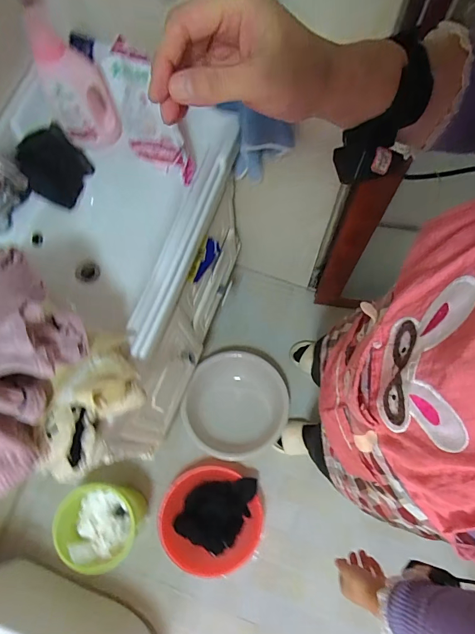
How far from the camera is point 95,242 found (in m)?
0.950

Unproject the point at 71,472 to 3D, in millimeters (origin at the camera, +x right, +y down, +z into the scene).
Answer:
(-271, 255, 575)

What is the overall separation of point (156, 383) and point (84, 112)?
61.5 cm

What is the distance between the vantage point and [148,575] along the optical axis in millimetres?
1164

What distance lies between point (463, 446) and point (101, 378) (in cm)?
51.8

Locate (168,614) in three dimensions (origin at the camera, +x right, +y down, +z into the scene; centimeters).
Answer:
(-23.9, 102.2, 113.7)

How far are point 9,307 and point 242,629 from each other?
1296mm

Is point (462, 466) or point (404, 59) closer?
point (462, 466)

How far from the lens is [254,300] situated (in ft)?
5.577

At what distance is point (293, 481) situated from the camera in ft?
4.287

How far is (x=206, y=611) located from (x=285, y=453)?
60.7 cm

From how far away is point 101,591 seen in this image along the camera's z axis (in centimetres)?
118.6

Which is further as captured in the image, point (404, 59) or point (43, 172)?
point (43, 172)

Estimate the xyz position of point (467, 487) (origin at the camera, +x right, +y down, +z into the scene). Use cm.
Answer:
(14.1, 10.5, 21.1)

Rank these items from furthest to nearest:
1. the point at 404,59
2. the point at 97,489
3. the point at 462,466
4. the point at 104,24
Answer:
1. the point at 97,489
2. the point at 104,24
3. the point at 404,59
4. the point at 462,466

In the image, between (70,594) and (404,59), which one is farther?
(70,594)

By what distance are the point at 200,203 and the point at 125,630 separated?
1374mm

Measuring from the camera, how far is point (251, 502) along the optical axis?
1252 millimetres

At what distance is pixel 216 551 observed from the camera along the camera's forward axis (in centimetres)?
113.4

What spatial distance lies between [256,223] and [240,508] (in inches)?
38.97

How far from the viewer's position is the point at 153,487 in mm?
1371

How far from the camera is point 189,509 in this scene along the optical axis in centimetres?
118.9

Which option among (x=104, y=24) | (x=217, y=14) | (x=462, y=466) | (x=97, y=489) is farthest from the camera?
(x=97, y=489)
